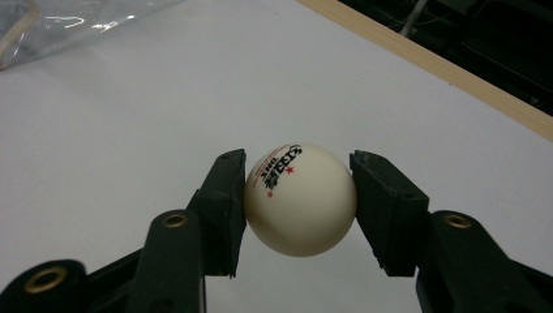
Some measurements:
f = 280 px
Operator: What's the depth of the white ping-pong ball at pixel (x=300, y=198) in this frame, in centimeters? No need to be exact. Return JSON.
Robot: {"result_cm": 8}
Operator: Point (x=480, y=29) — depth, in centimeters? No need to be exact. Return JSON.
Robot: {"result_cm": 90}
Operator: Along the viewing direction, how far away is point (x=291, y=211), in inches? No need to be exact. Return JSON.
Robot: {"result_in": 3}
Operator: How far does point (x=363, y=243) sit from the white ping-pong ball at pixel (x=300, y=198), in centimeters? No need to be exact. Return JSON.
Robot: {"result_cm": 16}
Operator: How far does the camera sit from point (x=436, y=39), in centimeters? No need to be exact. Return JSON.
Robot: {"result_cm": 155}
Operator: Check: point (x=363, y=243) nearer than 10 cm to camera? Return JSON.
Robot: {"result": false}
